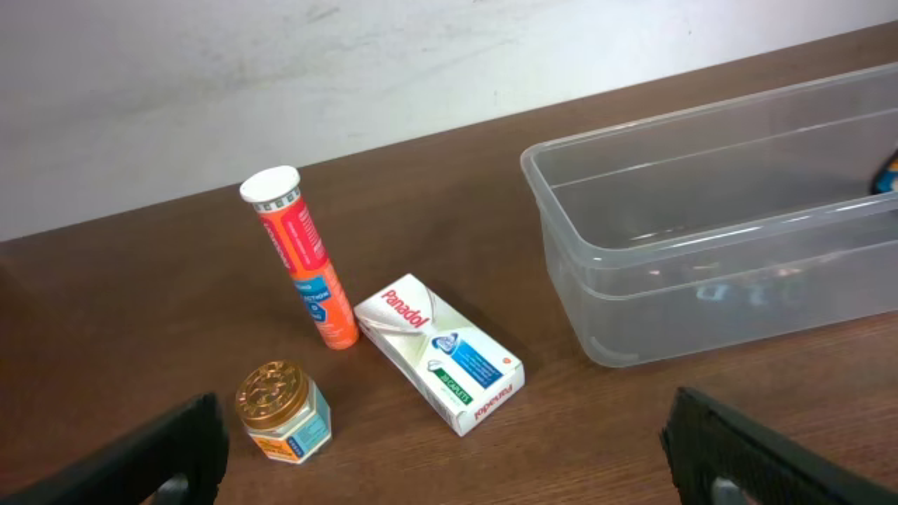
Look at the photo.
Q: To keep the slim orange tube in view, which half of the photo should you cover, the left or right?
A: Right.
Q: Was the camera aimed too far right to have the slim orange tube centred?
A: Yes.
